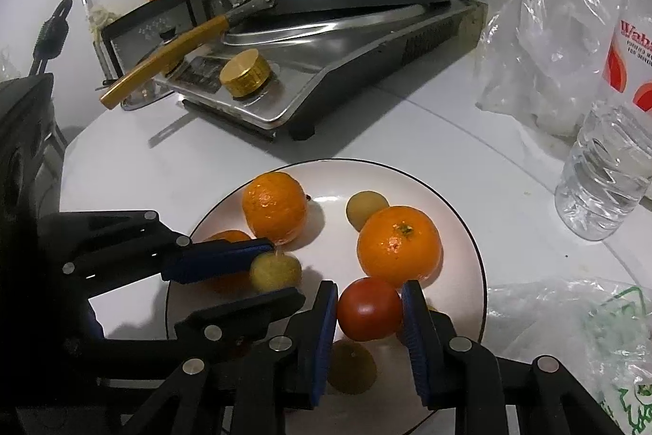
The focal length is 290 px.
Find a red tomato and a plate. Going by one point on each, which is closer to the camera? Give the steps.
Red tomato: pixel (368, 308), depth: about 10.9 cm
Plate: pixel (473, 252), depth: about 14.3 cm
Comparison: 10.9 < 14.3
Closer to the camera: red tomato
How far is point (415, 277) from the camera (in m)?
0.141
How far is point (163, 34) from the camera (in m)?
0.422
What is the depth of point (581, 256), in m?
0.167
